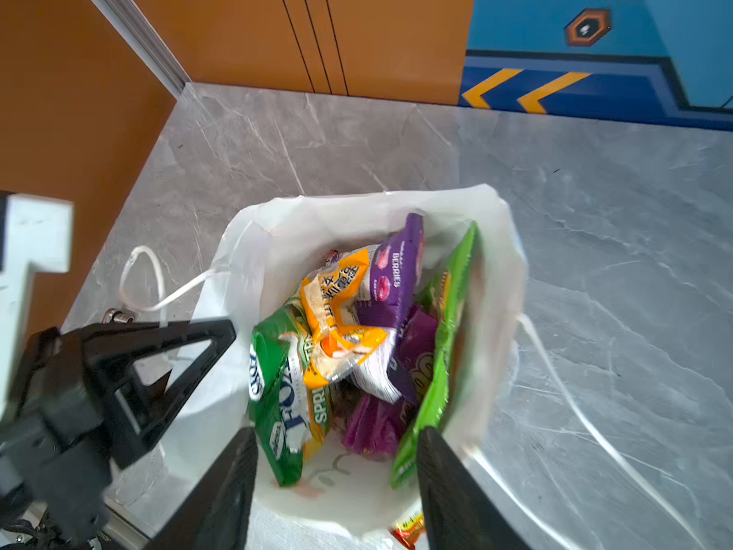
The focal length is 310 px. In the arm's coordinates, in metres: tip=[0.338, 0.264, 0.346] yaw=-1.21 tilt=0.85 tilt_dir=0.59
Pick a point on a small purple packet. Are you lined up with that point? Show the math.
Small purple packet: pixel (376, 423)
Where the gripper would land if lowered vertically: (387, 407)
Error right in the image ≈ -0.011 m
Error up in the image ≈ -0.013 m
Image right, in the arm's axes = (cos(yaw), sin(yaw)) = (cos(-1.21), sin(-1.21)) = (0.353, -0.936)
Image up, in the arm's axes = (-sin(yaw), cos(yaw)) = (0.936, 0.353)
Move = error right × image right + error up × image up = -0.011 × (0.353, -0.936) + (-0.013) × (0.936, 0.353) = (-0.016, 0.006) m
Goal = tip + move = (0.338, 0.264) + (-0.016, 0.006) = (0.322, 0.270) m
Distance to move = √((-0.016)² + 0.006²) = 0.017 m
Lined up (within 0.02 m)? 0.017 < 0.02, so yes
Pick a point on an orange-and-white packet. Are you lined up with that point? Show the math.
Orange-and-white packet: pixel (334, 324)
Where the gripper would land if lowered vertically: (387, 407)
Error right in the image ≈ -0.030 m
Error up in the image ≈ 0.055 m
Image right, in the arm's axes = (cos(yaw), sin(yaw)) = (cos(-1.21), sin(-1.21)) = (0.353, -0.936)
Image up, in the arm's axes = (-sin(yaw), cos(yaw)) = (0.936, 0.353)
Move = error right × image right + error up × image up = -0.030 × (0.353, -0.936) + 0.055 × (0.936, 0.353) = (0.041, 0.047) m
Goal = tip + move = (0.338, 0.264) + (0.041, 0.047) = (0.379, 0.311) m
Distance to move = √(0.041² + 0.047²) = 0.062 m
Lined up (within 0.02 m)? 0.062 ≥ 0.02, so no
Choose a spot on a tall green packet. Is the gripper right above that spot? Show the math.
Tall green packet: pixel (445, 342)
Where the gripper would land if lowered vertically: (387, 407)
Error right in the image ≈ 0.046 m
Error up in the image ≈ 0.040 m
Image right, in the arm's axes = (cos(yaw), sin(yaw)) = (cos(-1.21), sin(-1.21)) = (0.353, -0.936)
Image up, in the arm's axes = (-sin(yaw), cos(yaw)) = (0.936, 0.353)
Move = error right × image right + error up × image up = 0.046 × (0.353, -0.936) + 0.040 × (0.936, 0.353) = (0.054, -0.029) m
Goal = tip + move = (0.338, 0.264) + (0.054, -0.029) = (0.392, 0.235) m
Distance to move = √(0.054² + (-0.029)²) = 0.061 m
Lined up (within 0.02 m)? 0.061 ≥ 0.02, so no
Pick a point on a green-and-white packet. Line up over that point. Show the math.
Green-and-white packet: pixel (282, 380)
Where the gripper would land if lowered vertically: (387, 407)
Error right in the image ≈ -0.072 m
Error up in the image ≈ 0.020 m
Image right, in the arm's axes = (cos(yaw), sin(yaw)) = (cos(-1.21), sin(-1.21)) = (0.353, -0.936)
Image up, in the arm's axes = (-sin(yaw), cos(yaw)) = (0.936, 0.353)
Move = error right × image right + error up × image up = -0.072 × (0.353, -0.936) + 0.020 × (0.936, 0.353) = (-0.007, 0.074) m
Goal = tip + move = (0.338, 0.264) + (-0.007, 0.074) = (0.331, 0.338) m
Distance to move = √((-0.007)² + 0.074²) = 0.074 m
Lined up before moving (within 0.02 m)? 0.074 ≥ 0.02, so no
